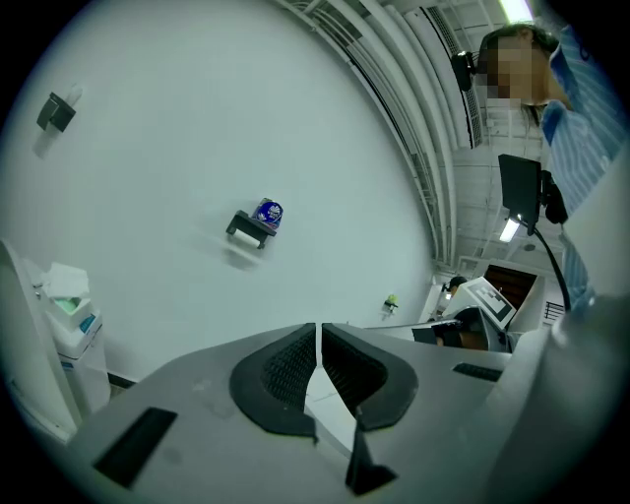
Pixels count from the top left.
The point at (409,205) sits 168 centimeters from the camera.
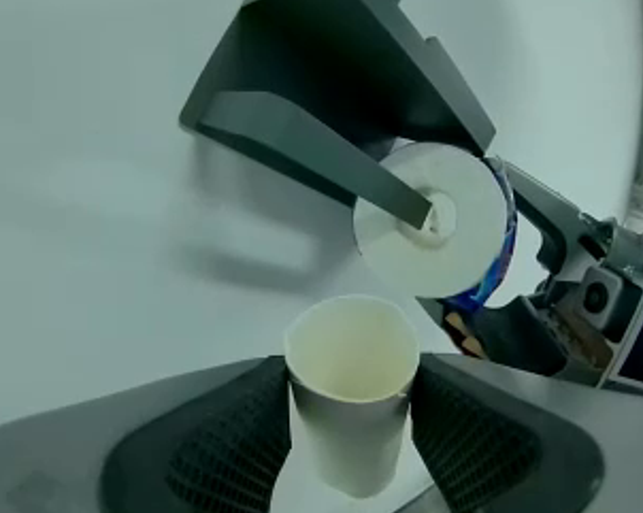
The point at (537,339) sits 19 centimeters from the camera.
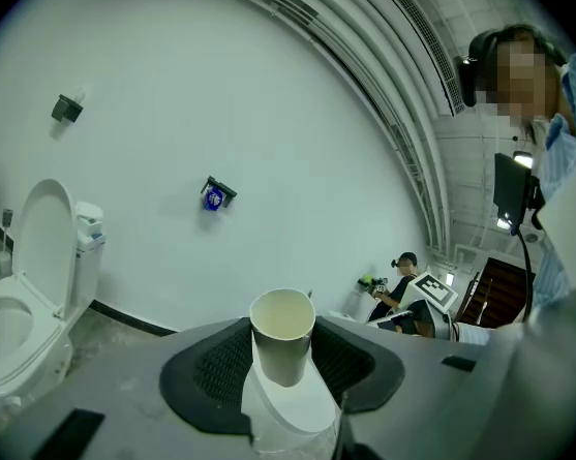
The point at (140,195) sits 62 centimeters from the camera.
